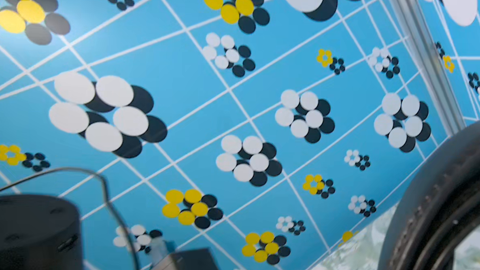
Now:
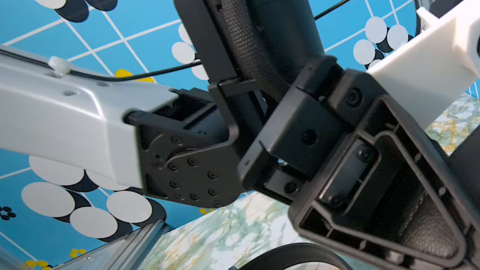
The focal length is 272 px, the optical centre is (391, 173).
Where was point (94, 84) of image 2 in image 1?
moved
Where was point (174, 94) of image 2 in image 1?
moved
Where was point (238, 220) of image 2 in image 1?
out of view
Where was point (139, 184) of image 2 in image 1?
moved
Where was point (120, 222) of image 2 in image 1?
out of view
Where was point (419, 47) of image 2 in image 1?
moved
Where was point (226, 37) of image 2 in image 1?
moved
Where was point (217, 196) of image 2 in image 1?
moved
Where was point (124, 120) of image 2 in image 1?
moved
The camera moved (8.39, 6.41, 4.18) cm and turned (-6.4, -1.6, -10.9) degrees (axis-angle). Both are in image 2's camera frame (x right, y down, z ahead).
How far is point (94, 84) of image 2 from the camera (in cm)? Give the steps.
In image 1: it moved, so can't triangulate
Estimated depth ≈ 17.8 cm
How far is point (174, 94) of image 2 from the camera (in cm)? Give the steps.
In image 1: it moved, so can't triangulate
Estimated depth ≈ 18.6 cm
